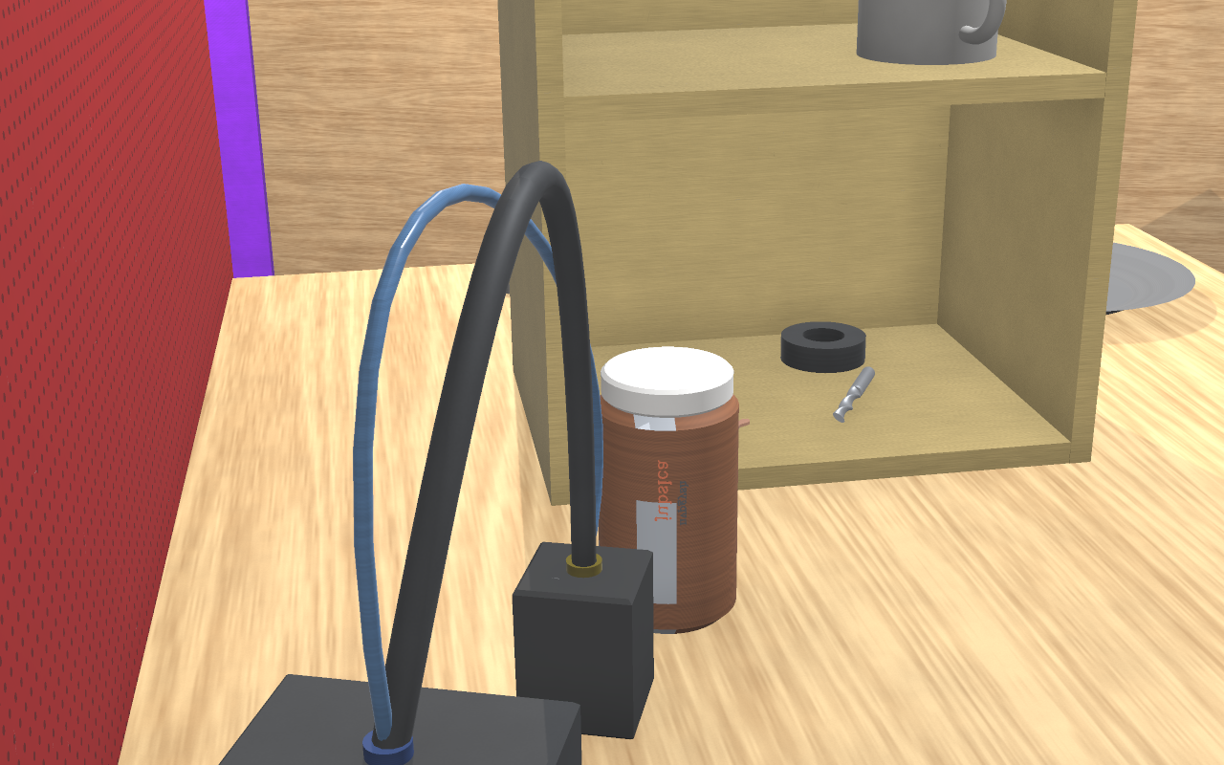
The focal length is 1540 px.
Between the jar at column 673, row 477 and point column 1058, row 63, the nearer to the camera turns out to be the jar at column 673, row 477.
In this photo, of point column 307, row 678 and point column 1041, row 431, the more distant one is point column 1041, row 431.
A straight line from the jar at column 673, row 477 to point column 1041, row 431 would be 358mm long.
